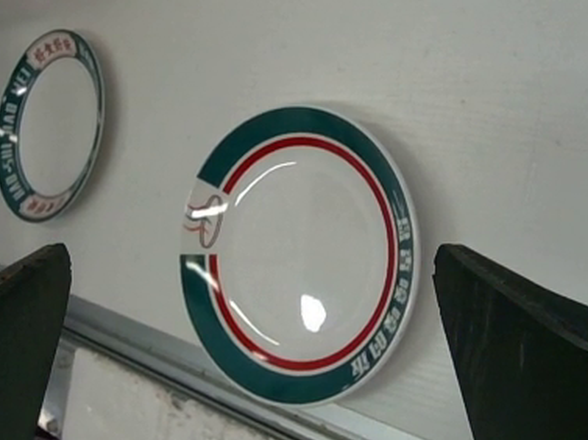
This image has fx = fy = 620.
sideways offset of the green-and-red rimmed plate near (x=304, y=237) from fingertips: right 3.6 centimeters
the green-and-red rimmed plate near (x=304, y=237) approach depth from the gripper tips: 16.1 centimeters
